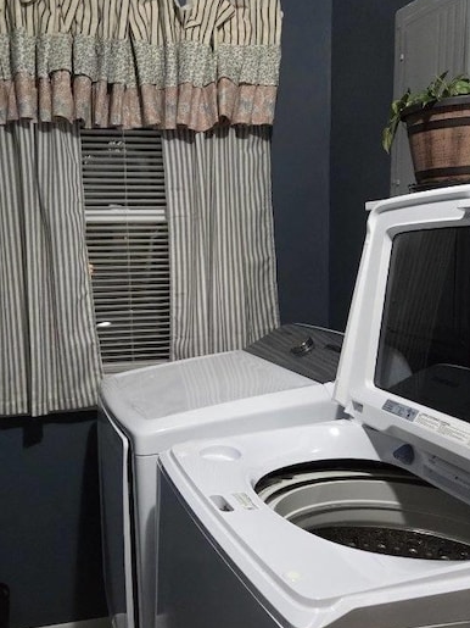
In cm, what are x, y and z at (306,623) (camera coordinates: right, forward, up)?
(8, 77, -35)

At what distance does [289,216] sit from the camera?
2.59 meters

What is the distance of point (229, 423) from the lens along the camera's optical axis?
151 cm

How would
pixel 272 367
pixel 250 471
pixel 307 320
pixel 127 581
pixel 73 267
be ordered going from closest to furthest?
1. pixel 250 471
2. pixel 127 581
3. pixel 272 367
4. pixel 73 267
5. pixel 307 320

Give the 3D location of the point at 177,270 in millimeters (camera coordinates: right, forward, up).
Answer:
(-204, 2368, 153)

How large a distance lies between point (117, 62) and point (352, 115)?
0.83m

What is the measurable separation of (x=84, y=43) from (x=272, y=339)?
1102 millimetres

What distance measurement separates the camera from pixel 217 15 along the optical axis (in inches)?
89.7

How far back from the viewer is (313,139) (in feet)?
8.43

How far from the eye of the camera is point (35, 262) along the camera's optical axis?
221 centimetres

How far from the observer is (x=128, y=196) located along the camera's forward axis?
7.84ft

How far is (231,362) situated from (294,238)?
2.55 feet

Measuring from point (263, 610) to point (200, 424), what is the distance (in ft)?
2.23

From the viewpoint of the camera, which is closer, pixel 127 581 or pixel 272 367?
pixel 127 581

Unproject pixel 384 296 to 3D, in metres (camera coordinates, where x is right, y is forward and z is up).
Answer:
(0.30, 1.39, 0.03)

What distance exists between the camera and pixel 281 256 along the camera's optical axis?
102 inches

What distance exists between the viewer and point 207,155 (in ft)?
7.77

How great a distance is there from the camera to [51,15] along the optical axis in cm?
212

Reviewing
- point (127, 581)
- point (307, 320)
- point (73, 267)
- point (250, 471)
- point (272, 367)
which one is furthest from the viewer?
point (307, 320)

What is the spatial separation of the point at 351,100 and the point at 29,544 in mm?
1955

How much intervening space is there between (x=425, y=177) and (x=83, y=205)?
123cm

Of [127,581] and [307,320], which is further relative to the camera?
[307,320]

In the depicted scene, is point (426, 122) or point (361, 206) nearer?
point (426, 122)
